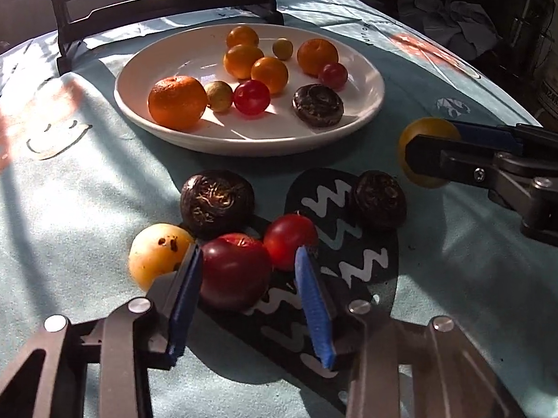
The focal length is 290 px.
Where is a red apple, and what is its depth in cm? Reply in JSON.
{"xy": [236, 271], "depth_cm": 12.7}
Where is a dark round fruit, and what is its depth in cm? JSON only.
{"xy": [317, 104], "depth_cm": 21.7}
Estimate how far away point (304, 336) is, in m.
0.133
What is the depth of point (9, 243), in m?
0.152
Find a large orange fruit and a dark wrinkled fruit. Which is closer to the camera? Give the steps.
Large orange fruit: at (176, 102), depth ~ 20.3 cm
Dark wrinkled fruit: at (215, 199), depth ~ 16.4 cm
Comparison: 16.4 < 20.3
Answer: dark wrinkled fruit
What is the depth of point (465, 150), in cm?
9.7
